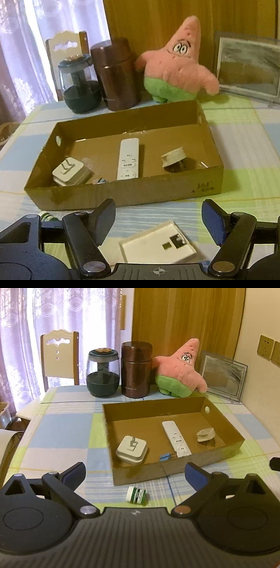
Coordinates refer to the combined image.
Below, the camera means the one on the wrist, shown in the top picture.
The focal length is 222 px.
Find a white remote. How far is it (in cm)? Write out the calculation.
Location: (128, 158)
Edge pixels: (118, 158), (138, 159)
Size in pixels = sqrt((138 - 118)**2 + (159 - 158)**2) = 20 px
Physical size ~ 4.0 cm
Distance = focal length * physical size / size in pixels = 222 * 4.0 / 20 = 44.4 cm
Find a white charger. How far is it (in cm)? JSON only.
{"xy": [70, 172], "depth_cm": 39.6}
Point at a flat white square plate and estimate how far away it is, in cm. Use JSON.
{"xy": [157, 244], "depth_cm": 28.7}
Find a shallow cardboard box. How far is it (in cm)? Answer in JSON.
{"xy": [129, 197], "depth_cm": 34.0}
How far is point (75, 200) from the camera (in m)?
0.34
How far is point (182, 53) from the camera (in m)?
0.52
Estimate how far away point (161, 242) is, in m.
0.29
